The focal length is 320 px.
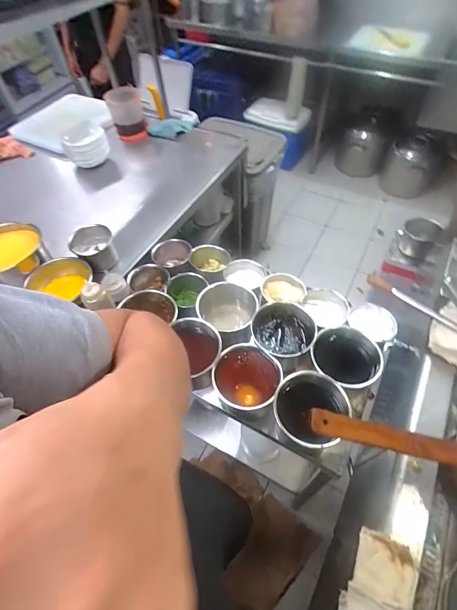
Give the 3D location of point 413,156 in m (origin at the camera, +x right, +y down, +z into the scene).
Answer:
(1.261, -1.009, 2.215)

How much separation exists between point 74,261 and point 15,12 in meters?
0.565

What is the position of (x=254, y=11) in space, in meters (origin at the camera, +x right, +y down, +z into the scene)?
(0.165, -1.847, 2.045)

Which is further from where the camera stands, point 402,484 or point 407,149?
point 407,149

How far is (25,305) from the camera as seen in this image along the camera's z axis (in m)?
0.263

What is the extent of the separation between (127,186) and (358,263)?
142.7cm

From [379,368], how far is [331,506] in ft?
3.019

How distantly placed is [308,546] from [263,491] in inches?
9.71

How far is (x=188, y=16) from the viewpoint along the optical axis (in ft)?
6.905

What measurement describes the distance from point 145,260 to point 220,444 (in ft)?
2.572

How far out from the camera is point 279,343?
82.0cm

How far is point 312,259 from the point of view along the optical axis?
6.975 ft

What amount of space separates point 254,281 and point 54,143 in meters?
1.128

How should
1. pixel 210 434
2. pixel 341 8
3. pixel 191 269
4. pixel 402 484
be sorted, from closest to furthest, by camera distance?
pixel 402 484 < pixel 191 269 < pixel 210 434 < pixel 341 8

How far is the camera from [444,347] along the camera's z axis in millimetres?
782

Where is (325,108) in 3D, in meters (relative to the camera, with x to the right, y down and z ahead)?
(0.712, -1.432, 2.375)

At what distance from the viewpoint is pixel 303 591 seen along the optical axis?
3.583 feet

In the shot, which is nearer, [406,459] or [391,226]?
[406,459]

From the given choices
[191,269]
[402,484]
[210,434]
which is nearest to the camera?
[402,484]

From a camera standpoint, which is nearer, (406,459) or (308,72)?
(406,459)

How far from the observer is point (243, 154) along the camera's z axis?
1.318 metres

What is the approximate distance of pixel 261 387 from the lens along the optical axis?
0.725 m

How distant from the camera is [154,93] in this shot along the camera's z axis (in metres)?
1.686
